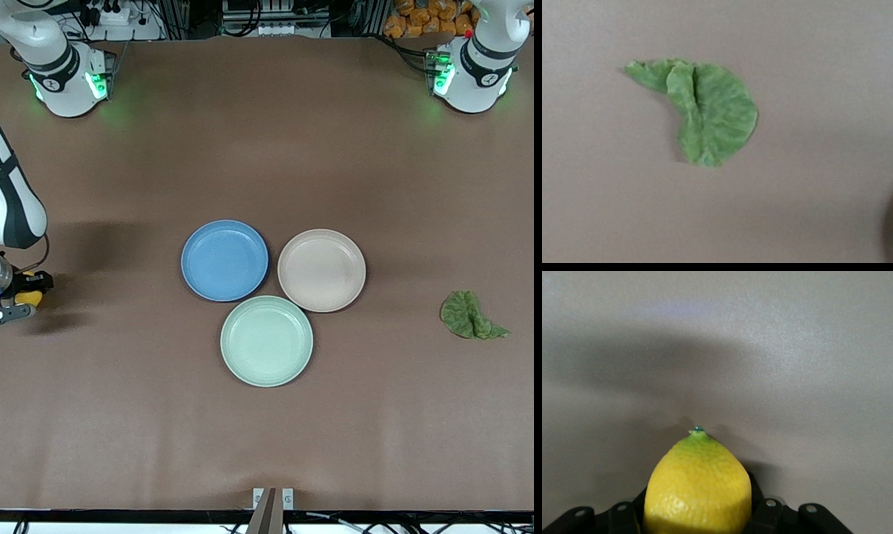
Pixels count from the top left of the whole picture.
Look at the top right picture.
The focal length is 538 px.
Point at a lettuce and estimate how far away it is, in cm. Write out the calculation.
Pixel: (700, 105)
Edges: (670, 58), (736, 152)
Size in the image = sqrt((736 - 670)^2 + (152 - 58)^2) = 115 px
Real size ≈ 12.2 cm
Distance = focal length * real size / size in the image = 538 * 12.2 / 115 = 57.1 cm
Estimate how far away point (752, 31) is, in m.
0.561
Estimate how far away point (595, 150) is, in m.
0.582
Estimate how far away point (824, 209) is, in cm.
58.8
